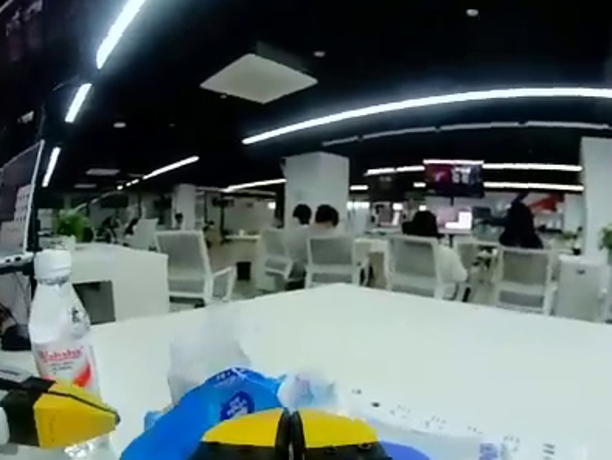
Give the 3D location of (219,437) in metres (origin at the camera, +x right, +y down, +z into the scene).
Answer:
(-0.026, 0.063, 0.084)

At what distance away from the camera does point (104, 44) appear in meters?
2.15

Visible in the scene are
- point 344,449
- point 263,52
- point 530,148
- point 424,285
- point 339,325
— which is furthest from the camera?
point 530,148

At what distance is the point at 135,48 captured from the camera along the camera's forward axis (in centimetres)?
272.1

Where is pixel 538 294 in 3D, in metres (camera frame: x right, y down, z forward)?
(1.776, 0.431, 2.033)

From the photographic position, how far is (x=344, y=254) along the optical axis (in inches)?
120.05

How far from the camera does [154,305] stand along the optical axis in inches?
80.33

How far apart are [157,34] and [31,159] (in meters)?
2.81

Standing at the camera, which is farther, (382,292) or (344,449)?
(382,292)

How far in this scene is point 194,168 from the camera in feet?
16.55

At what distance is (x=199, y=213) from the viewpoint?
16.364ft

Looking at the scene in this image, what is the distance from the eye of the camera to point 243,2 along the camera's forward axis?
7.564 feet

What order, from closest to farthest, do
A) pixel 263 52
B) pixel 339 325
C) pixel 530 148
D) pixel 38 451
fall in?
pixel 38 451
pixel 339 325
pixel 263 52
pixel 530 148

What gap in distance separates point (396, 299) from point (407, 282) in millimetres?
1698

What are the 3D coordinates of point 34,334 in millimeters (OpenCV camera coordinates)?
(-202, 73, 176)

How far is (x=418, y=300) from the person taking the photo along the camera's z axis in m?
0.88

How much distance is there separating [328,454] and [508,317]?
784mm

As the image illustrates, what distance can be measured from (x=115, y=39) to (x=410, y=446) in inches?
123.64

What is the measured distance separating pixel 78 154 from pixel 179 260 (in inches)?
164.64

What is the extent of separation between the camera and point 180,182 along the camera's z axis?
5.07m

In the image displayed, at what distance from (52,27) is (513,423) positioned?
3.426 feet

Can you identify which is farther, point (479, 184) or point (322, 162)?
point (322, 162)

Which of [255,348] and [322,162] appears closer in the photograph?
[255,348]
